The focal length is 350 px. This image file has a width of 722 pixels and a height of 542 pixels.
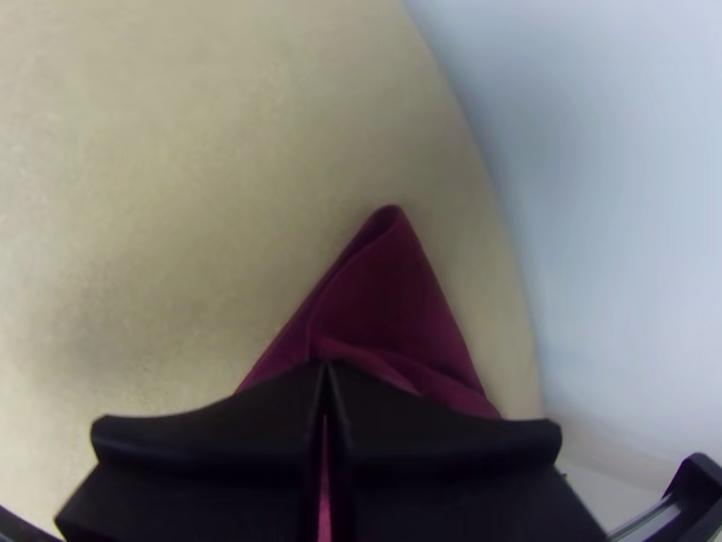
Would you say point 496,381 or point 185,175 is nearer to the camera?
point 185,175

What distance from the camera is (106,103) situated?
6.6cm

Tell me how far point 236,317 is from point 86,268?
0.051m

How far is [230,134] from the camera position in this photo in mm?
94

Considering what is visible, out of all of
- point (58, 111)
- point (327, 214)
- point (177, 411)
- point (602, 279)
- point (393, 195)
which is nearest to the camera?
point (58, 111)

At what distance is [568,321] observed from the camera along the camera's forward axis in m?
0.502

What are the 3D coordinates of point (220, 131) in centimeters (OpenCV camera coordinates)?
(-4.1, -4.2, 9.2)

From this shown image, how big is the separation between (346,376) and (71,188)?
86 millimetres

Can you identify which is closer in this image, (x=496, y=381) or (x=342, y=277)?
(x=342, y=277)

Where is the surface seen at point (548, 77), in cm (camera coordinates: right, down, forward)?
(16.0, -15.9, 22.5)

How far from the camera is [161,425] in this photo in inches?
1.77

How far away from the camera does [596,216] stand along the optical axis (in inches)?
12.24

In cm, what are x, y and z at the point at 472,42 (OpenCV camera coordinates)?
(10.0, -19.2, 23.6)

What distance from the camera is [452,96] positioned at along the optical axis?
176 millimetres

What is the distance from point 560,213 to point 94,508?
42.2cm

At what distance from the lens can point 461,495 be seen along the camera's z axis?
4.1cm

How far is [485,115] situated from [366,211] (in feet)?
0.769

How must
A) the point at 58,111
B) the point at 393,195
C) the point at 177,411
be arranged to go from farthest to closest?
the point at 393,195
the point at 177,411
the point at 58,111

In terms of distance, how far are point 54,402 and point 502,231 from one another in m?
0.277

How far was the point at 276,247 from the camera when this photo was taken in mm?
113

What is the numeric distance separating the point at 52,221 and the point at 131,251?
0.083 feet

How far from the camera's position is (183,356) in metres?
0.095
